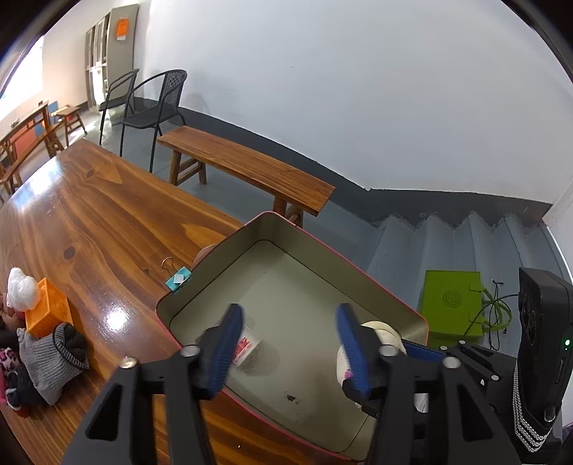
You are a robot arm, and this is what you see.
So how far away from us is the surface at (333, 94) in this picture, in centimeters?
The estimated depth of the surface at (333, 94) from the camera is 107.1 centimeters.
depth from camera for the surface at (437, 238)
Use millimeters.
The range from the camera to the surface at (437, 238) is 1120 millimeters.
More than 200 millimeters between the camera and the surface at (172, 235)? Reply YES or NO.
YES.
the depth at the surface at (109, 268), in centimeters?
The depth of the surface at (109, 268) is 22.0 centimeters.
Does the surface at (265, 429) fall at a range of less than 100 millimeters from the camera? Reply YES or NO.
NO.
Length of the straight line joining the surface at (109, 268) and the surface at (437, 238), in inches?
distance from the surface at (109, 268) to the surface at (437, 238) is roughly 56.9 inches
